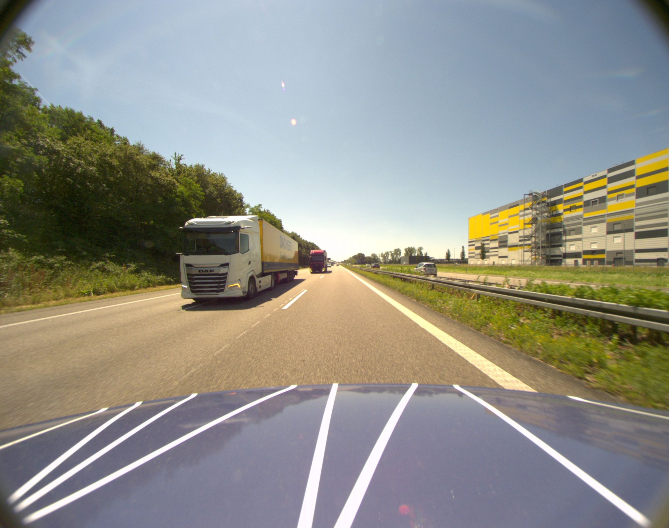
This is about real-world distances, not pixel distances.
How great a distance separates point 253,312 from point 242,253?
3377 millimetres

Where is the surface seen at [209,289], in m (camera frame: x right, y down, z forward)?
(-4.97, 0.89, 9.23)

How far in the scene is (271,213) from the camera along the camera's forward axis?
69.5m

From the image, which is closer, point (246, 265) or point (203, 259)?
point (203, 259)

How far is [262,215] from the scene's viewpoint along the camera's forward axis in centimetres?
5360

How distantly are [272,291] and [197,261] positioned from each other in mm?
5738

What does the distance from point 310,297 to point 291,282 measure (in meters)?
10.3

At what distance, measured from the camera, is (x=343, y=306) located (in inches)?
352

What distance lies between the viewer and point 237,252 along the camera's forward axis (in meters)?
9.50

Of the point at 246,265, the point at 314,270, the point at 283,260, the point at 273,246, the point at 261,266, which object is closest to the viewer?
the point at 246,265

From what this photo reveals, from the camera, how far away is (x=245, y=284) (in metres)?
10.00

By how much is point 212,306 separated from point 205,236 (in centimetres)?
289

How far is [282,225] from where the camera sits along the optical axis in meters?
61.5

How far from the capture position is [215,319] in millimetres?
7510

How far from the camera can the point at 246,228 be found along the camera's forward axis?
33.9 feet

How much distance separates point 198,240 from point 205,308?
9.02ft

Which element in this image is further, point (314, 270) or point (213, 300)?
point (314, 270)

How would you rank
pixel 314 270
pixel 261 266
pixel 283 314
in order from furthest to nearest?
1. pixel 314 270
2. pixel 261 266
3. pixel 283 314

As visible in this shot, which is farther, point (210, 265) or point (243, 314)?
point (210, 265)

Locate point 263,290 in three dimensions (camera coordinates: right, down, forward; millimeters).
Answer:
(-3838, 1235, 12397)

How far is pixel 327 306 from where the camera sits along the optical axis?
9.01 meters

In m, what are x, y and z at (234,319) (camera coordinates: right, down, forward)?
(-3.16, 1.65, 7.30)

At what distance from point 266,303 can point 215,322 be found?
3131 mm
